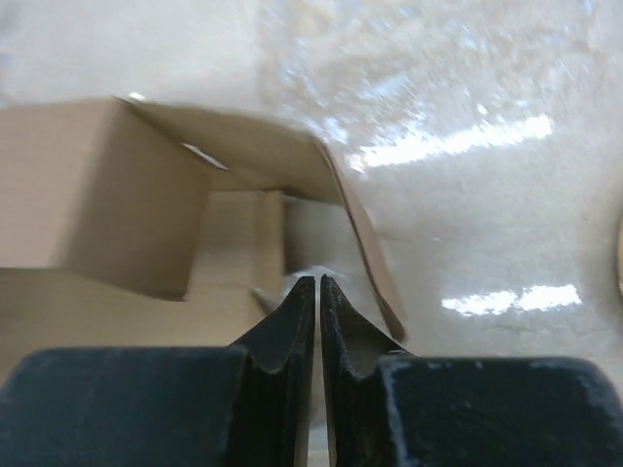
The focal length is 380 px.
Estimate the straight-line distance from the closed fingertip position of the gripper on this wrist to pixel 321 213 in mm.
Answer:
44

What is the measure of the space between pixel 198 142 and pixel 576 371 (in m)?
0.126

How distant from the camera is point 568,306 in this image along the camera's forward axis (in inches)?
6.26

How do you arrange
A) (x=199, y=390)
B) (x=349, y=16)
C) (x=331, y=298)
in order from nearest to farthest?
(x=199, y=390)
(x=331, y=298)
(x=349, y=16)

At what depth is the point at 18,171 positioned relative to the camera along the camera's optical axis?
0.101 m

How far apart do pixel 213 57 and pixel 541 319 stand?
19.4cm

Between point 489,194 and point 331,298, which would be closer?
point 331,298

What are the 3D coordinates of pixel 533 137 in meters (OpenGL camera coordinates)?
(0.089, 0.042, -0.157)

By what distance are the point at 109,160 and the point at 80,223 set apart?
19 millimetres

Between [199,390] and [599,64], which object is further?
[599,64]

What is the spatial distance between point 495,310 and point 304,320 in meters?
0.106

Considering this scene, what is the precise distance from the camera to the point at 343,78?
173 mm

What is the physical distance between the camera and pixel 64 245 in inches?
3.57

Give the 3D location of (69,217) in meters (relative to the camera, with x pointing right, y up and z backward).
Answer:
(-0.061, 0.005, -0.093)

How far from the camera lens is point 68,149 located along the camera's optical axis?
0.325 ft

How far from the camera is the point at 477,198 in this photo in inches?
6.46

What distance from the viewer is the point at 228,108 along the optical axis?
0.616 feet

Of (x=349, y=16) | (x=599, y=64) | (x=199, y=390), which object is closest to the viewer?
(x=199, y=390)

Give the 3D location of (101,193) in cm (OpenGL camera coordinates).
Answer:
(-5.8, 1.2, -10.1)

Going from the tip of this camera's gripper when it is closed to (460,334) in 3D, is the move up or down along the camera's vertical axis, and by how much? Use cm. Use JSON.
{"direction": "down", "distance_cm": 2.4}

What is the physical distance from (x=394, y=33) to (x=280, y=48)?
5.3 cm

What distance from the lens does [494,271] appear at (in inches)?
6.49

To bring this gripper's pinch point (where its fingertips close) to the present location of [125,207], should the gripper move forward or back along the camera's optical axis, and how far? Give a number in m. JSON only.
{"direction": "back", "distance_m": 0.041}

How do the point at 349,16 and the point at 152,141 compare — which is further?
the point at 349,16

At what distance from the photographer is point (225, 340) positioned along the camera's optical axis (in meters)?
0.205

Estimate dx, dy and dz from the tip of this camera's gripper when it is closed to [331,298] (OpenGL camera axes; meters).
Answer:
(0.005, 0.000, 0.032)

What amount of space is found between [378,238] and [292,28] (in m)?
0.105
